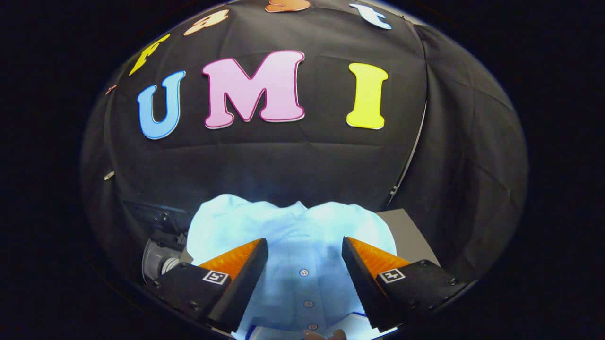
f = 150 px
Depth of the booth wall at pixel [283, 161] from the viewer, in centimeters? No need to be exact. Around 54 cm.
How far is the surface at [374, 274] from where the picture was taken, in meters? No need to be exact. Around 0.08 m.
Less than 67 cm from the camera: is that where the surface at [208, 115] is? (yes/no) Yes.
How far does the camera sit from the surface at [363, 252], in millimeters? Around 112 mm.
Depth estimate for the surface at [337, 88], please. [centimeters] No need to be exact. Around 42 cm.
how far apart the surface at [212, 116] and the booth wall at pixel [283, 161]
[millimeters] Around 318 mm.
